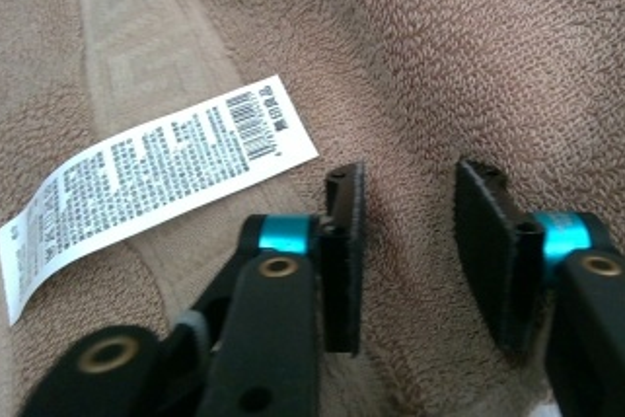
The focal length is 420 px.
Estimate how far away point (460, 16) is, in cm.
12.4
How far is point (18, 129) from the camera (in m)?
0.14
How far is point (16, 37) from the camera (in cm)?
16.0
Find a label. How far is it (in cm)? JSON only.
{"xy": [205, 151], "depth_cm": 13.6}
